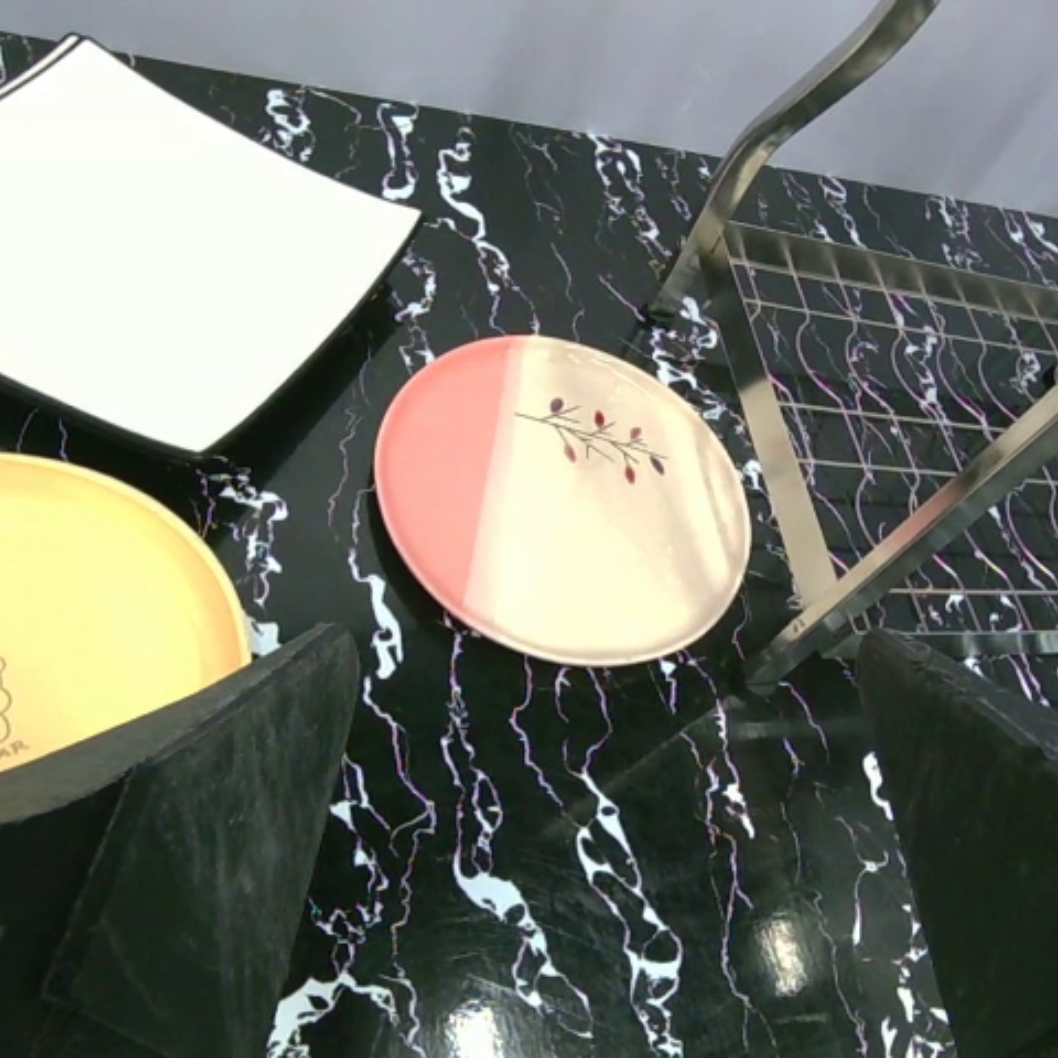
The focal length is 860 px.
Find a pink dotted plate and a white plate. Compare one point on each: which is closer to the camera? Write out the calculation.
Pink dotted plate: at (560, 497), depth ≈ 46.5 cm
White plate: at (128, 263), depth ≈ 42.2 cm
Comparison: 42.2 < 46.5
Closer: white plate
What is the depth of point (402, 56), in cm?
57.9
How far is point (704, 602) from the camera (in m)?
0.46
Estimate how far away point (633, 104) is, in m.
0.65
